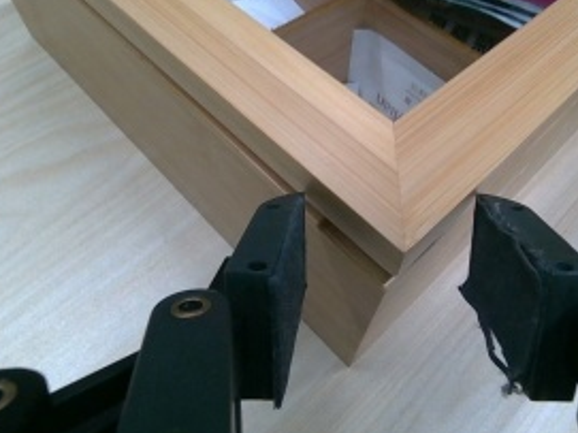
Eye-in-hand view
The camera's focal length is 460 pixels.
When the box at column 327, row 135 and the spot at pixel column 107, row 340 are compared by camera distance, the farther is the spot at pixel column 107, row 340.
From where the picture was taken, the spot at pixel column 1, row 355 is about 170 millimeters away.
Relative to the camera, the spot at pixel column 466, row 94 sits at a depth of 97 millimeters.
